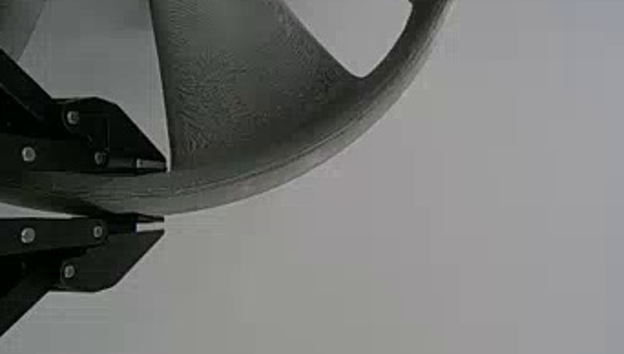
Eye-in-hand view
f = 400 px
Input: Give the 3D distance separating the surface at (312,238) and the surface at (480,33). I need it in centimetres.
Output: I'd say 22.0 centimeters.
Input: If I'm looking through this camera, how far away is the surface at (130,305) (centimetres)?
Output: I'd say 29.9 centimeters.
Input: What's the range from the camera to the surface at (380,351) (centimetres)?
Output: Estimated at 32.2 centimeters.
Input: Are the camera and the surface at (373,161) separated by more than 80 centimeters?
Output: no
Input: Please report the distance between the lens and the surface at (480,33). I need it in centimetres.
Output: The surface at (480,33) sits about 32.9 centimeters away.
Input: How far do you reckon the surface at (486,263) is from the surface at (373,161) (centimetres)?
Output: Around 13.4 centimeters.
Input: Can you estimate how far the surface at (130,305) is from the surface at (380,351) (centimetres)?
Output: Estimated: 20.3 centimeters.
